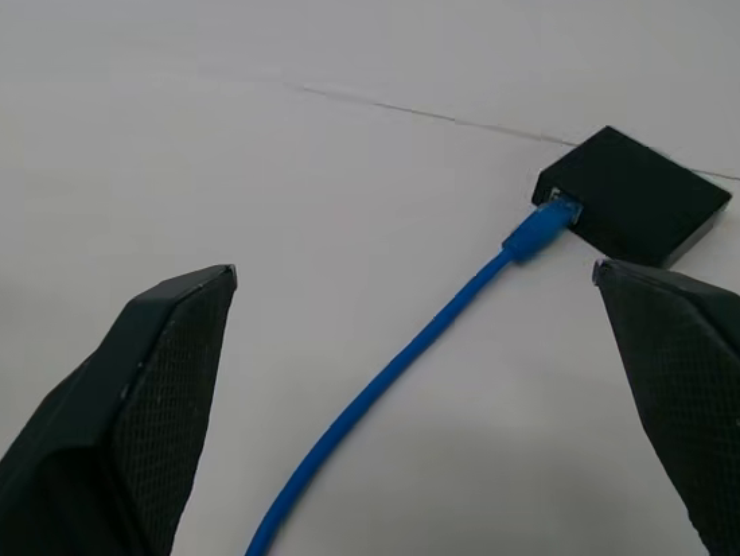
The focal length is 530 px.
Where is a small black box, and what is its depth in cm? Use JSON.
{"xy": [647, 206], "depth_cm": 19.0}
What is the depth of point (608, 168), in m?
0.202
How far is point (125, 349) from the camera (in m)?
0.066
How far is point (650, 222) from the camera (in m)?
0.185
